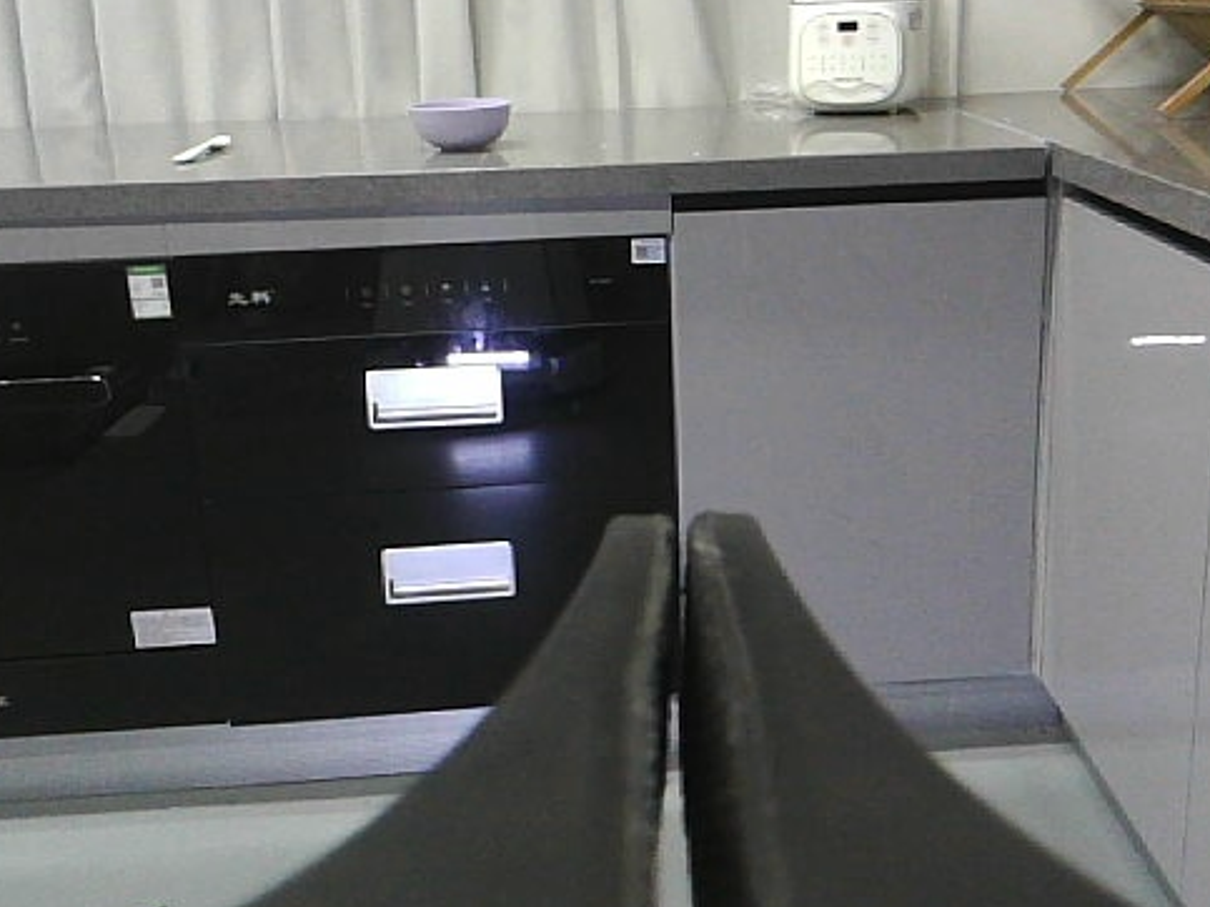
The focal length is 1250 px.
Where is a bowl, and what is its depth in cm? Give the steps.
Location: (462, 124)
Opposite edges: (414, 124), (504, 124)
Span in pixels = 504 − 414 = 90 px
Real span ≈ 11.1 cm
Distance = focal length × real span / span in pixels = 1250 × 11.1 / 90 = 154.2 cm
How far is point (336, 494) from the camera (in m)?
1.556
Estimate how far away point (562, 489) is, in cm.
157.5
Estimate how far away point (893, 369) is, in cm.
155.5
